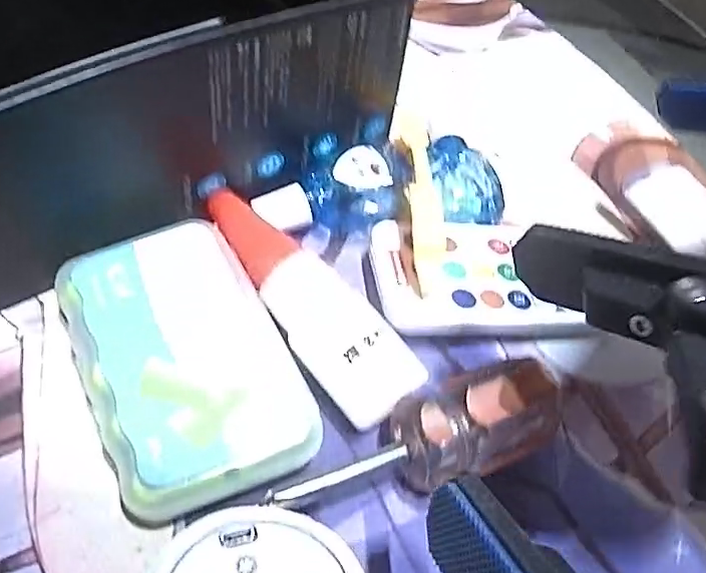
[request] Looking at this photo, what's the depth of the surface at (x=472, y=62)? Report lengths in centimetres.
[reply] 28.6
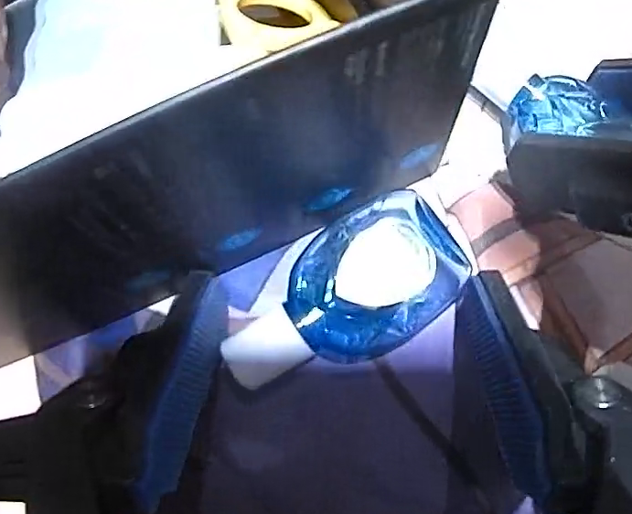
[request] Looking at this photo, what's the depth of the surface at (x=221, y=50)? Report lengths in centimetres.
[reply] 12.3
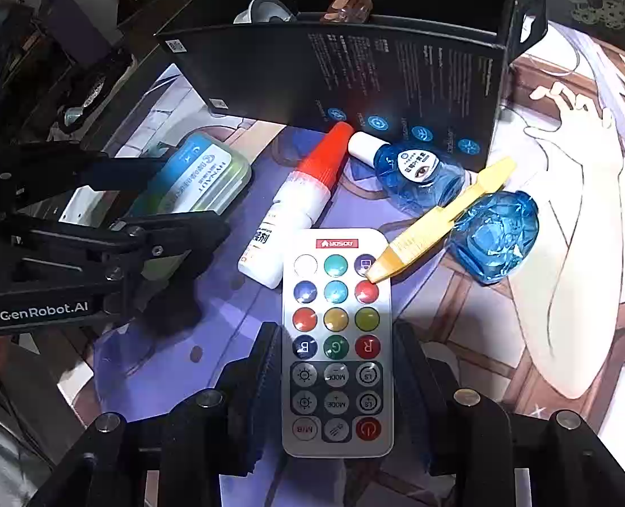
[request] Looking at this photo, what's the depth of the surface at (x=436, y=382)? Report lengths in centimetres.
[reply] 8.1
